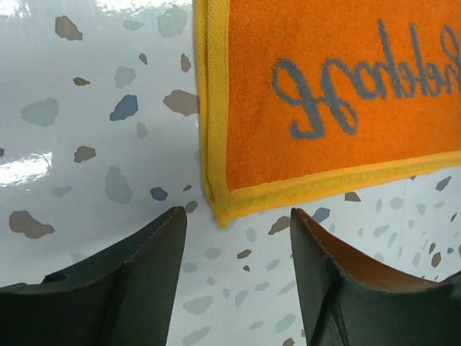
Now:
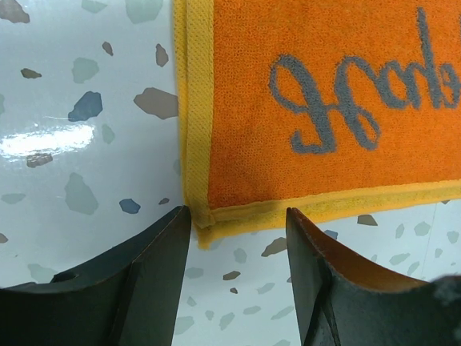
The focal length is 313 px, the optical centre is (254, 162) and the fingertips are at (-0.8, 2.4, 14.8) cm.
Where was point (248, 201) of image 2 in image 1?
[259, 182]
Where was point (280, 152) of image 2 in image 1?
[282, 139]
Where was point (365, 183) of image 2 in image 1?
[349, 162]
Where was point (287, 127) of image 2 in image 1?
[287, 117]
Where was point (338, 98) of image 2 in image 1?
[324, 92]
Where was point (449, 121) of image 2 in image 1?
[409, 108]
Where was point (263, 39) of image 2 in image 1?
[266, 47]
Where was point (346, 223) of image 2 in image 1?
[336, 200]
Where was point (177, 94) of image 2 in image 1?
[198, 94]
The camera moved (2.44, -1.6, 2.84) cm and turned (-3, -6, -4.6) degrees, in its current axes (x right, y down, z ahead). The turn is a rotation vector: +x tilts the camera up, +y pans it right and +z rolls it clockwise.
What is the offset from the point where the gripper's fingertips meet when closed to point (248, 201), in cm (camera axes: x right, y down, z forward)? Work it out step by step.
Same point in image 1: (259, 182)
Lens distortion: small
With the camera's turn undone = (259, 182) rotated by (3, 6, 4.6) degrees = (291, 167)
Shift in x = 291 - 248 = 43 px
Pixels from centre = 291 - 254 = 37 px
Depth = (focal length * move right - pixels from centre * move ahead) / shift = (313 * 2.44 - 37 * 2.84) / 43 = (763.72 - 105.08) / 43 = 658.64 / 43 = 15.3 cm
Right of the camera = (x - centre x) * depth / focal length = (248 - 254) * 15.3 / 313 = -0.3 cm
Down from the camera = (y - centre y) * depth / focal length = (201 - 162) * 15.3 / 313 = 1.9 cm
Offset = (right, down, depth) - fingertips = (-0.3, 1.9, 15.3) - (-0.8, 2.4, 14.8) = (0.5, -0.5, 0.5) cm
Between the fingers? maybe
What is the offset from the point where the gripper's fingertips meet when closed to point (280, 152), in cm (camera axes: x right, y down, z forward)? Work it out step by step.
Same point in image 1: (282, 139)
Lens distortion: small
With the camera's turn undone = (282, 139) rotated by (3, 6, 4.6) degrees = (318, 126)
Shift in x = 318 - 280 = 38 px
Pixels from centre = 318 - 254 = 64 px
Depth = (focal length * move right - pixels from centre * move ahead) / shift = (313 * 2.44 - 64 * 2.84) / 38 = (763.72 - 181.76) / 38 = 581.96 / 38 = 15.3 cm
Right of the camera = (x - centre x) * depth / focal length = (280 - 254) * 15.3 / 313 = 1.3 cm
Down from the camera = (y - centre y) * depth / focal length = (152 - 162) * 15.3 / 313 = -0.5 cm
Offset = (right, down, depth) - fingertips = (1.3, -0.5, 15.3) - (-0.8, 2.4, 14.8) = (2.1, -2.9, 0.5) cm
Between the fingers? no
